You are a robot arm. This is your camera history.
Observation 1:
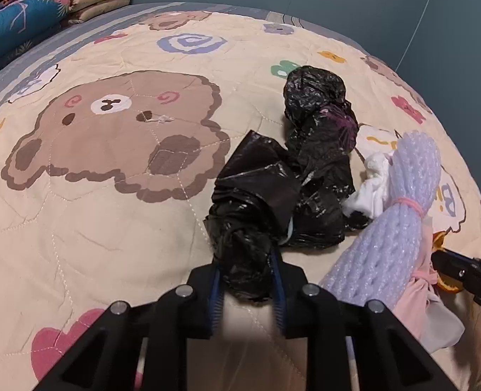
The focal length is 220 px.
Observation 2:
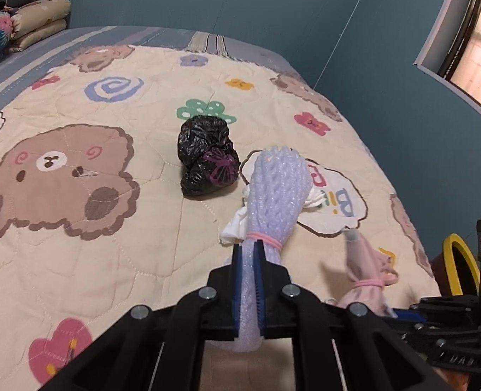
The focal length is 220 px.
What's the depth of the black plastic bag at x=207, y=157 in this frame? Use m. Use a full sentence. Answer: Looking through the camera, the black plastic bag at x=207, y=157 is about 0.215 meters away.
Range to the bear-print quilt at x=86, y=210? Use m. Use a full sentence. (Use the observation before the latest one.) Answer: Measured from the camera, the bear-print quilt at x=86, y=210 is 0.116 meters away.
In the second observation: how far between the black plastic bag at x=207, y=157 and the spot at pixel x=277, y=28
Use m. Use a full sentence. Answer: Taking depth into account, the black plastic bag at x=207, y=157 and the spot at pixel x=277, y=28 are 1.492 meters apart.
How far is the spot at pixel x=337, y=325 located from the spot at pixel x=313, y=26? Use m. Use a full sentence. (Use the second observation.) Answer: As the crow flies, the spot at pixel x=337, y=325 to the spot at pixel x=313, y=26 is 1.701 meters.
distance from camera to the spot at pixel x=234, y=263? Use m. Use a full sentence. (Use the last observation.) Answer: The depth at the spot at pixel x=234, y=263 is 0.099 meters.
